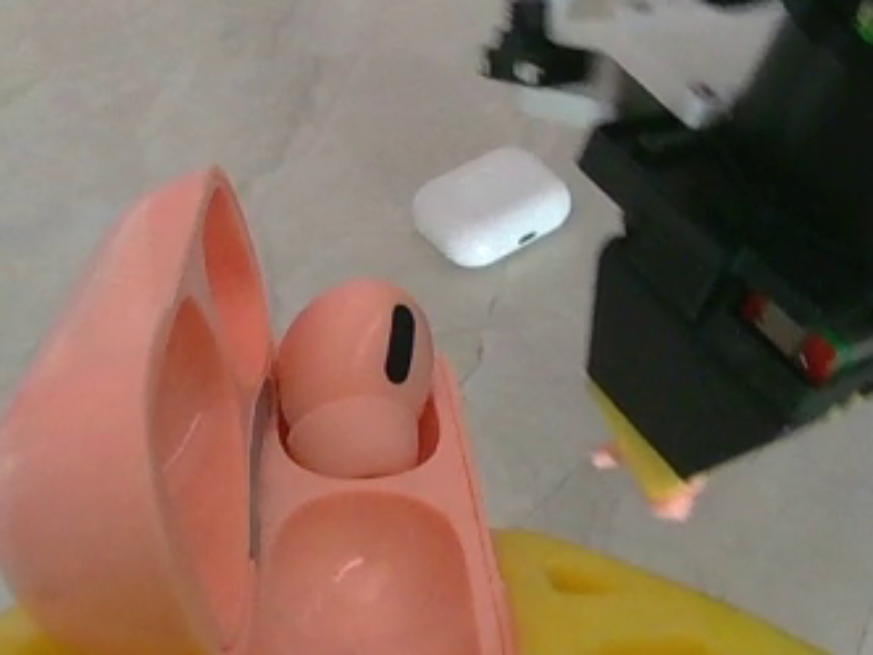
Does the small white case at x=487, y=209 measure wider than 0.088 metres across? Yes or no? no
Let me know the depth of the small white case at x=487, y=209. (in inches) 15.8 inches
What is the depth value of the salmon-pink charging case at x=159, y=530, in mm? 58 millimetres
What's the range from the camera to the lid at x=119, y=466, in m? 0.059 metres
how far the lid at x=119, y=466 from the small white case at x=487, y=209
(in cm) 34.9 centimetres
